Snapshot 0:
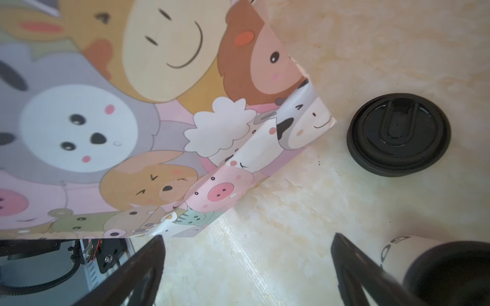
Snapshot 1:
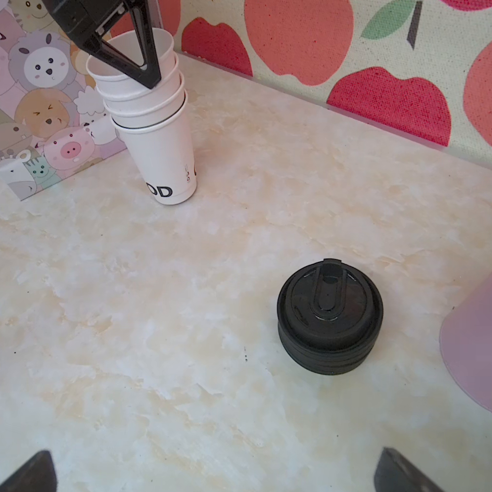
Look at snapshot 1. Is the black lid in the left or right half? right
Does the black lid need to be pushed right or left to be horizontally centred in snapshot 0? left
